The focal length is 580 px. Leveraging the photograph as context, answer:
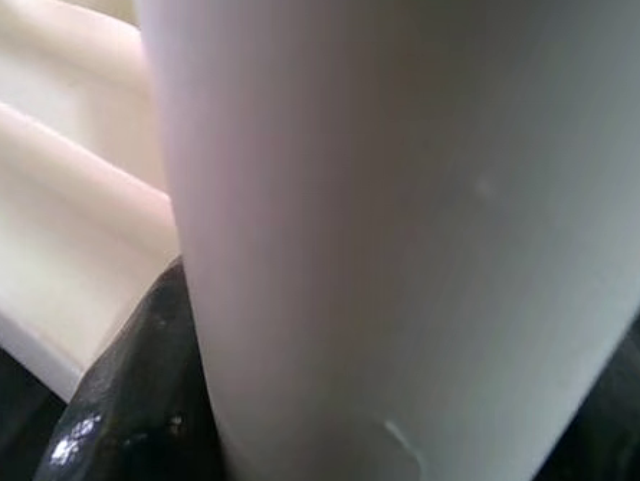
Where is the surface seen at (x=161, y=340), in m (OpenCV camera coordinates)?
(-0.017, 0.011, 0.064)

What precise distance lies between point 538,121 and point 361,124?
13 millimetres

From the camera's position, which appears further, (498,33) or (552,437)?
(552,437)

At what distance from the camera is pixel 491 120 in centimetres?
4.4

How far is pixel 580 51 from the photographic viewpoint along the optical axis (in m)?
0.041

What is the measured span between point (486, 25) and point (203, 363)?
0.043 metres

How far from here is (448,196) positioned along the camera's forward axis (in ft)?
0.157

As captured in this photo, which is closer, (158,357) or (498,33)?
(498,33)

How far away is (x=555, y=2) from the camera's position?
3.8cm

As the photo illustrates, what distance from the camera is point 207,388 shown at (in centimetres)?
6.2

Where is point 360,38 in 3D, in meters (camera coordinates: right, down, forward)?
(0.003, -0.015, 0.041)

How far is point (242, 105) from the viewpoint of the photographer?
0.158 ft

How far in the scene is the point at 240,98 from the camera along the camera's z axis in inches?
1.89

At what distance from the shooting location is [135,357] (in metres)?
0.063

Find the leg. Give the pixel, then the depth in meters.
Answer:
[417, 144], 0.045 meters

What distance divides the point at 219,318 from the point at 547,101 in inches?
1.34
